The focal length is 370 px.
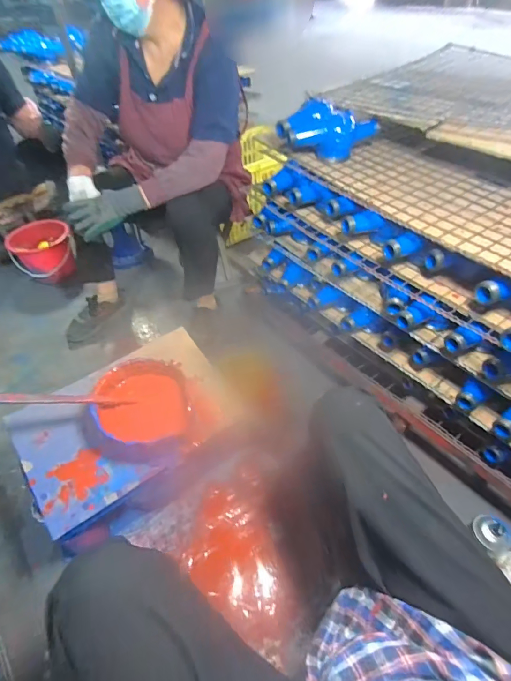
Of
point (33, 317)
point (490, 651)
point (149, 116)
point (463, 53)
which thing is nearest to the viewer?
point (490, 651)

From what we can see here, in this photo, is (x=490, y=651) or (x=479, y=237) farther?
(x=479, y=237)

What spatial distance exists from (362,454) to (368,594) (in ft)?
0.56

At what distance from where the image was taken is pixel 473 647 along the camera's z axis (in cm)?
35.3

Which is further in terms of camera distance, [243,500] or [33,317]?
[33,317]

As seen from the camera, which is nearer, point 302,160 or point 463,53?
point 302,160

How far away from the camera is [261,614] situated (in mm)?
673

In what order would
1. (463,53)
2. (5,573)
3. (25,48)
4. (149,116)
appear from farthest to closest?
(25,48)
(463,53)
(149,116)
(5,573)

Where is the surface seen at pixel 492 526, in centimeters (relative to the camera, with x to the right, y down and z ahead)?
(40.2, 31.6, 62.7)

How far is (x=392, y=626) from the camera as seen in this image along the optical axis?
1.354ft

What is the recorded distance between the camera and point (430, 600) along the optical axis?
39.5 cm

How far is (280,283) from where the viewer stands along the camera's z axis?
3.095 feet

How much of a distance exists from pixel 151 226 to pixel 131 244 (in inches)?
5.62

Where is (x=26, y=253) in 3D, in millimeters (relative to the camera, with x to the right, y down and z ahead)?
(-814, -310, 1311)

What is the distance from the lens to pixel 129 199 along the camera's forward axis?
0.88m

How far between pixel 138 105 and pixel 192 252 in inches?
14.41

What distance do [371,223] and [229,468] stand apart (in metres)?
0.61

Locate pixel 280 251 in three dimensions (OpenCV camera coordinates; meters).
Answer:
(0.066, -0.236, 0.977)

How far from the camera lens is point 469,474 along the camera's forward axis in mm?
821

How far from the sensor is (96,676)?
1.024 ft

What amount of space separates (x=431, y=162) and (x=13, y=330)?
1336 millimetres

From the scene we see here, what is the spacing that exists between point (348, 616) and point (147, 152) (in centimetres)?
105.4

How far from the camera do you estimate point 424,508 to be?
1.378ft
